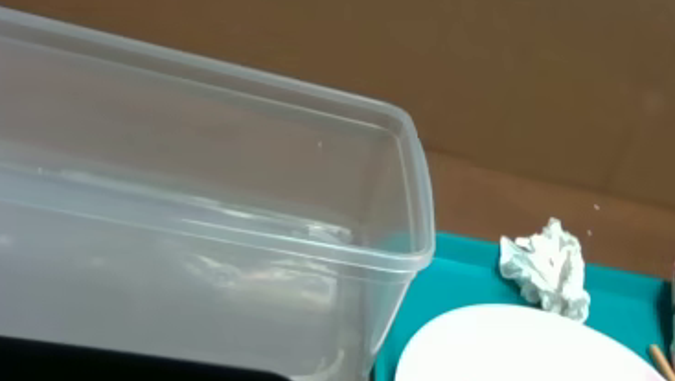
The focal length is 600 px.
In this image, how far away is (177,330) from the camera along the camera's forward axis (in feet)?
0.901

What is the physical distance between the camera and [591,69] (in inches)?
22.55

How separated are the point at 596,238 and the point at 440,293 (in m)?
0.219

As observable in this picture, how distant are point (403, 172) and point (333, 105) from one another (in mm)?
82

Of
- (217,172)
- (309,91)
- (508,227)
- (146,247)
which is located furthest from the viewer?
(508,227)

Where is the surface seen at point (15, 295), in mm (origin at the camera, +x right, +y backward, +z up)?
(-134, -268, -45)

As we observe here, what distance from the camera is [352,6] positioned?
567 mm

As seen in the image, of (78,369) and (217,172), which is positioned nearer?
(78,369)

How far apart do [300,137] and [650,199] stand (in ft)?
1.450

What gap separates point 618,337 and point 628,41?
307mm

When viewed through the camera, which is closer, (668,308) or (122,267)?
(122,267)

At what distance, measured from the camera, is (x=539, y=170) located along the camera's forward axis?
24.73 inches

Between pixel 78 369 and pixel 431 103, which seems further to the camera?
pixel 431 103

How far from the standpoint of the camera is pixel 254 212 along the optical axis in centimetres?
43.3

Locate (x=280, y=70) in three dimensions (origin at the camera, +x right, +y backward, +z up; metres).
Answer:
(-0.053, -0.605, 0.115)

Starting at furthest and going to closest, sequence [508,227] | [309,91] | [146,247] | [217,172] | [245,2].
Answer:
[245,2], [508,227], [217,172], [309,91], [146,247]

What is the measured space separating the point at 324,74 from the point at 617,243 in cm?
32.6

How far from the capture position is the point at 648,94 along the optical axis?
1.905ft

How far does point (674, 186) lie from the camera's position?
62.7cm

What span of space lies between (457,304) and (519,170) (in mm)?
277

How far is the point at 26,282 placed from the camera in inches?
10.31

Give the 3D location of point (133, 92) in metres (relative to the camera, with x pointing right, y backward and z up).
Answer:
(-0.126, -0.402, 0.060)

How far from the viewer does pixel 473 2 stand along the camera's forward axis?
21.81 inches
